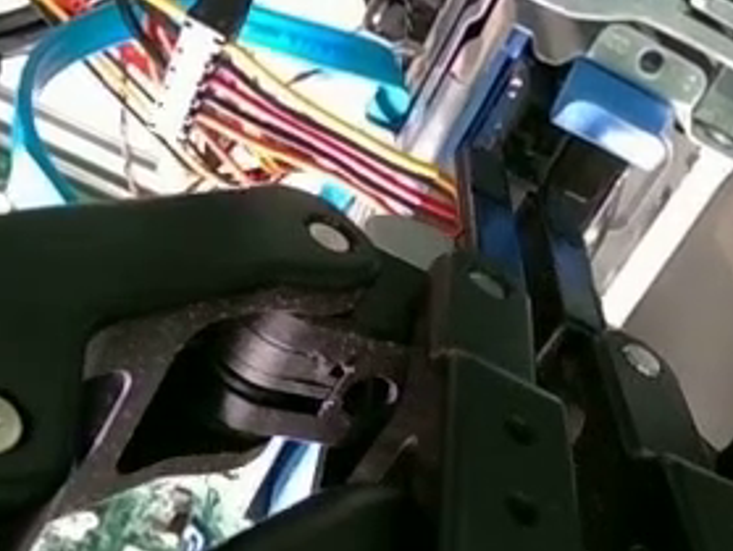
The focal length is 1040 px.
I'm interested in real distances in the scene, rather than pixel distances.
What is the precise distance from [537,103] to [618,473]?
0.222ft

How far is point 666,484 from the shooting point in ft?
0.318

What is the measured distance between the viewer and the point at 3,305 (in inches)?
3.22

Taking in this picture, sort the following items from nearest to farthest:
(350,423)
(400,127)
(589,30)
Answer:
(350,423)
(589,30)
(400,127)

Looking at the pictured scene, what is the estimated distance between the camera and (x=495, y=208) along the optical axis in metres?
0.144

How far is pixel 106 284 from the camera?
89mm

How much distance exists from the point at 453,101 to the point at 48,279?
0.304 ft

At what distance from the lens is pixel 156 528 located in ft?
1.242

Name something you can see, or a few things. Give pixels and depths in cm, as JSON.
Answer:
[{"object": "disk", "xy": [605, 106], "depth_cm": 14.4}]

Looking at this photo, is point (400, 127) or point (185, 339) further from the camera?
point (400, 127)

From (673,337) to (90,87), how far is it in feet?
0.610

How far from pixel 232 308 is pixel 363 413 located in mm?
23

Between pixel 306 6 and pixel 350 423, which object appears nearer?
pixel 350 423

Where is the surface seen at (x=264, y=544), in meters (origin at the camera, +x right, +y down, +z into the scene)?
(-0.008, 0.020, 0.079)

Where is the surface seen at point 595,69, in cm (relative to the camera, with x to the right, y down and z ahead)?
(3.3, -2.9, 14.7)

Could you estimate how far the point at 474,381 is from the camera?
9.7cm

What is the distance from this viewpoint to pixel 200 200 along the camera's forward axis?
0.354ft

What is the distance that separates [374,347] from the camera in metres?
0.111
